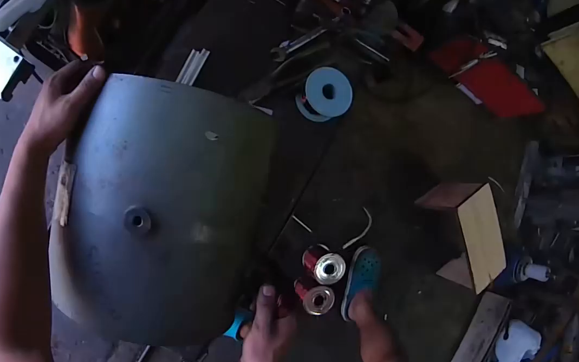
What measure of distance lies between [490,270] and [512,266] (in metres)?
0.395

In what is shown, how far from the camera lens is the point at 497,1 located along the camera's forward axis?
77.0cm

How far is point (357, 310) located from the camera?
1.050 meters

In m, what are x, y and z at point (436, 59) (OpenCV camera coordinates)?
(0.575, -0.435, 1.112)

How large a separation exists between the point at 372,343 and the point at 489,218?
56.3cm

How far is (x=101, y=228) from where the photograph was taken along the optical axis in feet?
1.052

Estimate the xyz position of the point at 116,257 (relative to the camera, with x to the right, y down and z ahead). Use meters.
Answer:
(-0.183, 0.086, 0.320)

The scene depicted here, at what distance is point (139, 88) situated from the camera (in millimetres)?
325

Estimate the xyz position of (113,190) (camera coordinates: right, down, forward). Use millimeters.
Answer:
(-187, 13, 322)

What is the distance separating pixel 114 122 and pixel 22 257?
0.181 m

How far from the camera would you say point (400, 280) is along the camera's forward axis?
1.206 m

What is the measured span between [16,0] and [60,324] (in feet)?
3.546

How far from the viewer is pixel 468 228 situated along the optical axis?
0.967m

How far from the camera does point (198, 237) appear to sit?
1.163 ft

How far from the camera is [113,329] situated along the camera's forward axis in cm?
32.2

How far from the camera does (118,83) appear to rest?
0.323 meters

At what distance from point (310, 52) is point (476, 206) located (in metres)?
0.735
